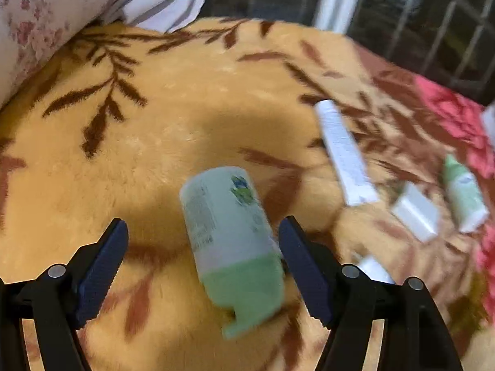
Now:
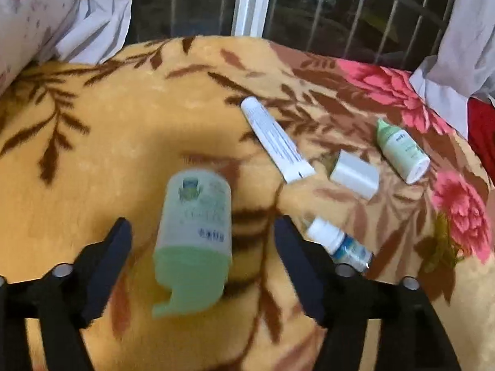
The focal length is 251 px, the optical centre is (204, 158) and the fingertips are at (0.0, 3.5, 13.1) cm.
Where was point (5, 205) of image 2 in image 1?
[39, 170]
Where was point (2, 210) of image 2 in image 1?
[35, 175]
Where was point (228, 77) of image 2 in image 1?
[305, 72]
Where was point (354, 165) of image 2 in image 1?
[415, 199]
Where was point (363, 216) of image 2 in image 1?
[411, 260]
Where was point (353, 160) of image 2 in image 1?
[415, 193]
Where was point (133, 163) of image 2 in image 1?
[187, 149]
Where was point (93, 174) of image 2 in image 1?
[140, 154]
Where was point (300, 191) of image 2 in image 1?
[358, 219]
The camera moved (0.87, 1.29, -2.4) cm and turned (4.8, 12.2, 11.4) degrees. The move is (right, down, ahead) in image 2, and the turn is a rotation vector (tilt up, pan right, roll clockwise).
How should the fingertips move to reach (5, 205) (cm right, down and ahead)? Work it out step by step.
In image 1: (39, 170)
Lens distortion: too large to triangulate
Depth ≈ 16.0 cm
Right of the camera ≈ -16.8 cm
Down from the camera ≈ 3.9 cm
From the fingertips = (right, down, depth) - fingertips = (-16.8, 3.9, 16.0) - (0.0, 3.5, 13.1) = (-16.8, 0.4, 2.9) cm
If I closed now, would that point be between the fingertips? no
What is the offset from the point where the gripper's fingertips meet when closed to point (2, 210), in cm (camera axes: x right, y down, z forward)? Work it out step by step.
In image 1: (35, 175)
Lens distortion: too large to triangulate
Depth ≈ 15.7 cm
Right of the camera ≈ -17.0 cm
Down from the camera ≈ 4.3 cm
From the fingertips = (right, down, depth) - fingertips = (-17.0, 4.3, 15.7) - (0.0, 3.5, 13.1) = (-17.0, 0.8, 2.6) cm
If I closed now, would that point be between the fingertips? no
